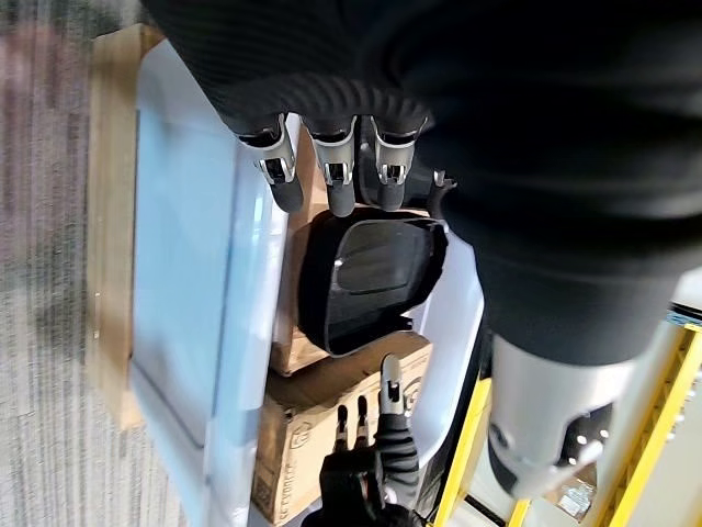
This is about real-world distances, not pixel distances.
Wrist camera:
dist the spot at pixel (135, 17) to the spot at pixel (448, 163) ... 0.705 metres
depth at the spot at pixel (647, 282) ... 0.051 metres
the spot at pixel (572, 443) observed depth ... 0.072 metres
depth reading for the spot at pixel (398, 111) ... 0.089 metres
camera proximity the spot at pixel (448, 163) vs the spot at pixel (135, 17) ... The spot at pixel (448, 163)
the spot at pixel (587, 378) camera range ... 0.064 metres
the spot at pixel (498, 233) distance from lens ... 0.059 metres
